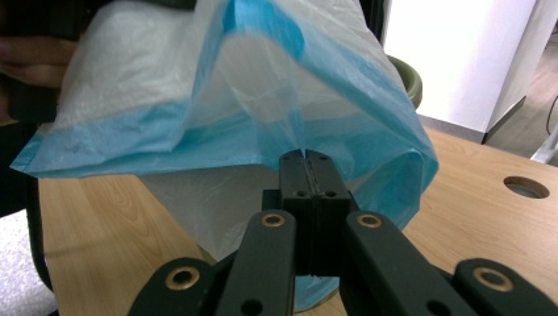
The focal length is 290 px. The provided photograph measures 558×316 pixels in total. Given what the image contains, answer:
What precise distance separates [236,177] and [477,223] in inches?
13.03

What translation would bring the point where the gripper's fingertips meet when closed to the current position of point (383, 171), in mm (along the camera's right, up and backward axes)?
(40, 0, -21)

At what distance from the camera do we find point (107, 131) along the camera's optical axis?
0.139m

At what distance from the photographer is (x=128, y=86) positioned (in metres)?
0.144

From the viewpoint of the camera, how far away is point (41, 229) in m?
0.372

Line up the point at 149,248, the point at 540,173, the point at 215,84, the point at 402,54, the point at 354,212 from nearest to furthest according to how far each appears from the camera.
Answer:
the point at 354,212 < the point at 215,84 < the point at 149,248 < the point at 540,173 < the point at 402,54

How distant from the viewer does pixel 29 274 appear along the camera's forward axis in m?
1.056

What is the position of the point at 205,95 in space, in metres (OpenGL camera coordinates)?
(-0.035, 0.030, -0.137)

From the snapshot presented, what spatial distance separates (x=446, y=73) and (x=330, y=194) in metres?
1.850

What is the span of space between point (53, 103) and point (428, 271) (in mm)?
226

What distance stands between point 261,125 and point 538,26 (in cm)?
200.2

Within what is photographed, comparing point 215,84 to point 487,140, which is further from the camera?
point 487,140

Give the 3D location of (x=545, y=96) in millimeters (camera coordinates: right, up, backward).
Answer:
(2007, 457, -2137)

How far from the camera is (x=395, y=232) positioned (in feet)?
0.216

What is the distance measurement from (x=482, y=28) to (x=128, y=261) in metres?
1.779

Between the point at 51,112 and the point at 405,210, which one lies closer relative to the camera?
the point at 405,210

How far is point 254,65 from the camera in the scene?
0.428 ft

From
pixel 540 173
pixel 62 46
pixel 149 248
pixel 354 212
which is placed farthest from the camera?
pixel 540 173

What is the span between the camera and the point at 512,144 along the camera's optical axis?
5.293ft

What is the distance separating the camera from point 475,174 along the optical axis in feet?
1.381

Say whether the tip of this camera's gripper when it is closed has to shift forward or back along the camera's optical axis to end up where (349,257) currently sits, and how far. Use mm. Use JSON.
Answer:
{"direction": "back", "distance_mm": 40}

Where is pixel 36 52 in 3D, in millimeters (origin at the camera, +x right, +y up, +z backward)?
(-138, 60, -162)

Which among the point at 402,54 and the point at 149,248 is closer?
the point at 149,248

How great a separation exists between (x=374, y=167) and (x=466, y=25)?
5.706 feet

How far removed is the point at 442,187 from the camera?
0.397 metres

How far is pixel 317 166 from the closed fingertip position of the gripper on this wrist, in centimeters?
1.4

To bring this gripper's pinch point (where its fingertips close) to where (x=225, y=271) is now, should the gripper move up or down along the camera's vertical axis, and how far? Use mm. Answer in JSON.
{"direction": "down", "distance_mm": 18}
